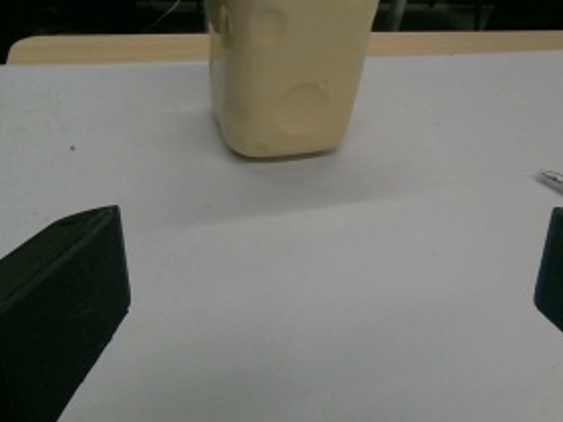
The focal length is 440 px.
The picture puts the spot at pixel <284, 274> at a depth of 22 cm.
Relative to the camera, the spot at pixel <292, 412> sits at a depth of 17 cm.
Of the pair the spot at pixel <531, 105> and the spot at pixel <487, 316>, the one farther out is the spot at pixel <531, 105>.
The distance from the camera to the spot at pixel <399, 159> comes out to 30 cm.
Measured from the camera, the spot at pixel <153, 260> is 22 cm away.
